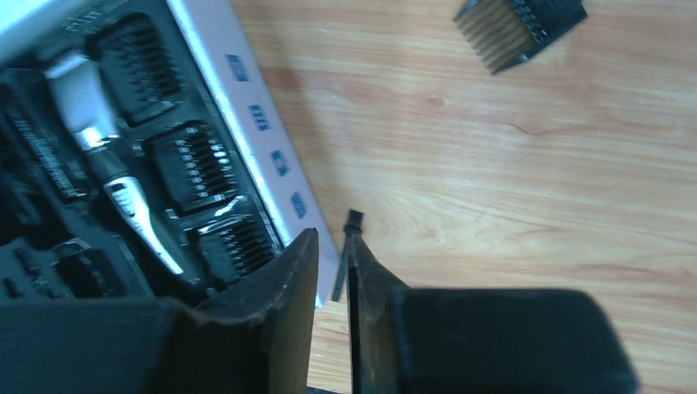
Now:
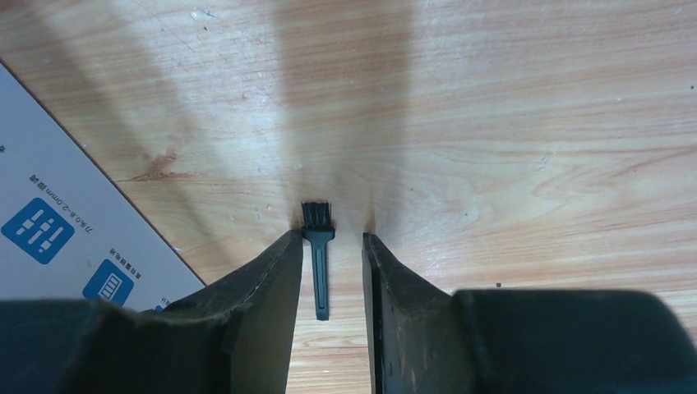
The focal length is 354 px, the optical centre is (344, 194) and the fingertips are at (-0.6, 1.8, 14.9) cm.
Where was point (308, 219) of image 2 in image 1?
[351, 220]
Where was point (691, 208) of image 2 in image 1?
[560, 267]
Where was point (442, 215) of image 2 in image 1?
[425, 237]
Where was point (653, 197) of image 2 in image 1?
[538, 254]
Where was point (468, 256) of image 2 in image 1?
[435, 271]
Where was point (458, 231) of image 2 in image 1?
[431, 251]
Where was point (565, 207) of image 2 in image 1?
[492, 249]
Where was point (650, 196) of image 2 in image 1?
[537, 253]
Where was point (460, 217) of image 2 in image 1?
[434, 241]
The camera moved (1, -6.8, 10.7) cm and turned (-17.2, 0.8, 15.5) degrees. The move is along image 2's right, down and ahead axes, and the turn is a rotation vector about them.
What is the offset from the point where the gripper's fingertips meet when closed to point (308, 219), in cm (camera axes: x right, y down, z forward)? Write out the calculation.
Match in image 1: (351, 220)
Lens distortion: small
Without the rotation = (351, 220) rotated by (17.2, -0.8, -15.5) degrees = (338, 111)
Shift in y = 111 - 219 = -108 px
Pixels from centre = 111 - 194 = -83 px
Depth = (focal length * move down - pixels from centre * move ahead) / shift = (354 * (-6.8) - (-83) * 10.7) / (-108) = (-2407.2 - (-888.1)) / (-108) = -1519.1 / (-108) = 14.1 cm
Right of the camera = (x - centre x) * depth / focal length = (308 - 344) * 14.1 / 354 = -1.4 cm
Down from the camera = (y - centre y) * depth / focal length = (219 - 194) * 14.1 / 354 = 1.0 cm
Offset = (right, down, depth) - fingertips = (-1.4, 1.0, 14.1) - (-0.6, 1.8, 14.9) = (-0.8, -0.8, -0.8) cm
If I closed now, would that point be between the fingertips? maybe
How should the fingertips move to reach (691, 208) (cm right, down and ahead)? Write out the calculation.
Match in image 1: (560, 267)
Lens distortion: small
Without the rotation = (560, 267) rotated by (17.2, -0.8, -15.5) degrees = (552, 101)
Shift in x = 552 - 691 = -139 px
Pixels from centre = 552 - 344 = 208 px
Depth = (focal length * move right - pixels from centre * move ahead) / shift = (354 * 1 - 208 * 10.7) / (-139) = (354 - 2225.6) / (-139) = -1871.6 / (-139) = 13.5 cm
Right of the camera: about 13.4 cm
Down from the camera: about 0.5 cm
Offset = (right, down, depth) - fingertips = (13.4, 0.5, 13.5) - (-0.6, 1.8, 14.9) = (14.0, -1.3, -1.4) cm
If I closed now, would that point be between the fingertips? no
